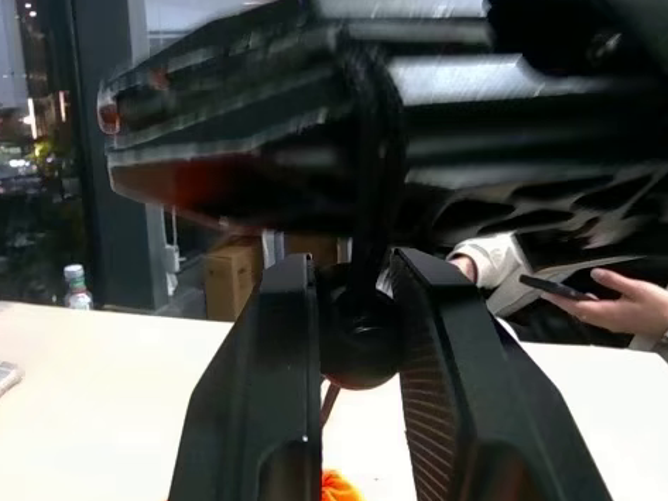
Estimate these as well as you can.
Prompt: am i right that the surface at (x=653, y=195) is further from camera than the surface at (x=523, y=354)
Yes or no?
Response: yes

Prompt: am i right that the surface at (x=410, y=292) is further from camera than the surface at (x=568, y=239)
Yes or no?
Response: no

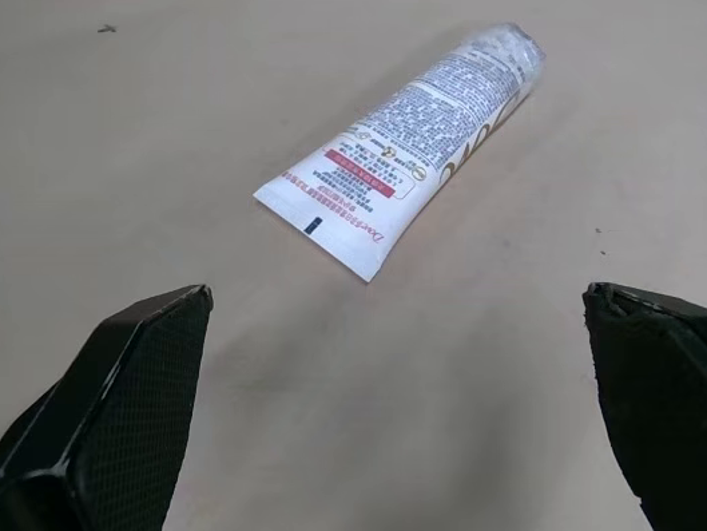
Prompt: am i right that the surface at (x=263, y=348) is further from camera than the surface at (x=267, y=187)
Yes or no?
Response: no

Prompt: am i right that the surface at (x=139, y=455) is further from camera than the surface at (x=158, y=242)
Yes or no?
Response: no

